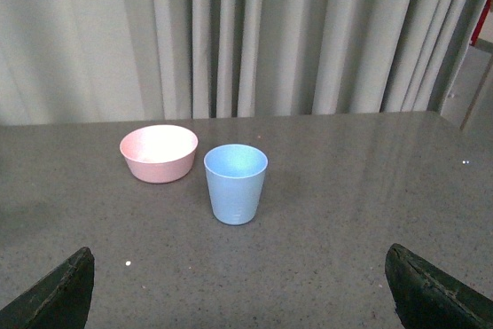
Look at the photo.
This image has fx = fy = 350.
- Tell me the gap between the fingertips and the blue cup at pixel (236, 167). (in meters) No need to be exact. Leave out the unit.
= 0.37
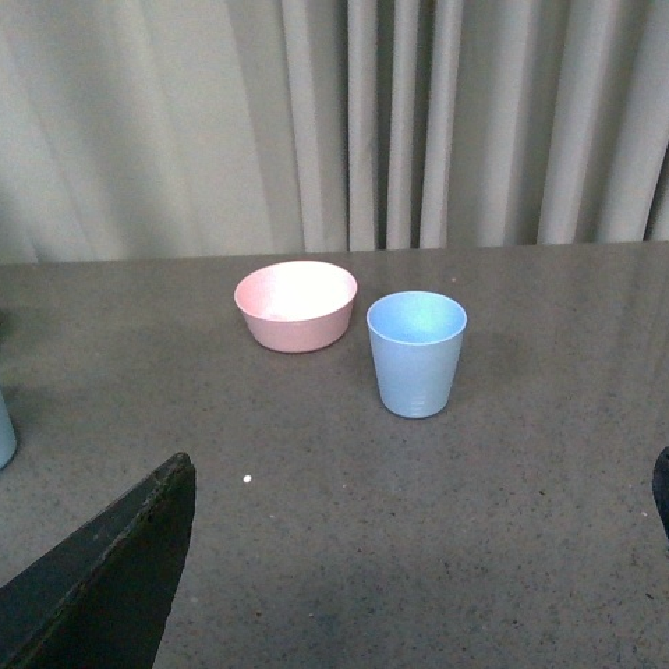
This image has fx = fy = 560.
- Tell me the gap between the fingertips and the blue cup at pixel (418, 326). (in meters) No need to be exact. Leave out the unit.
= 0.37
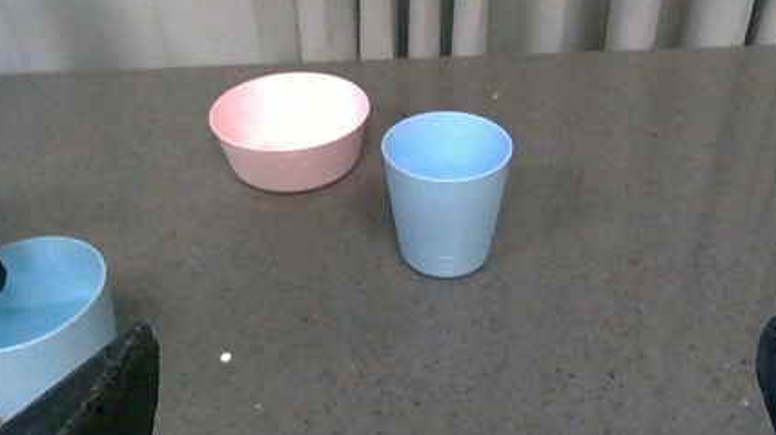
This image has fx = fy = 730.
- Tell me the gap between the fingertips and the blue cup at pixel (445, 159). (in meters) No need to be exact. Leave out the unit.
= 0.37
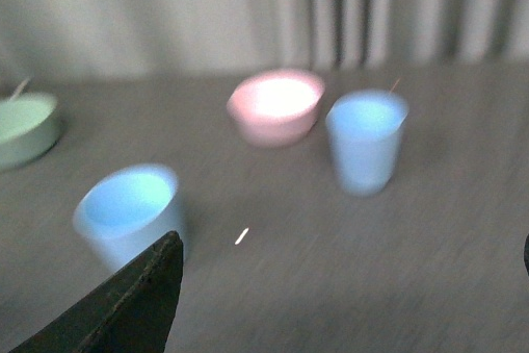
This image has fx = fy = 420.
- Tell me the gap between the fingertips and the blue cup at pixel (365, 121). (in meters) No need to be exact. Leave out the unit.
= 0.37
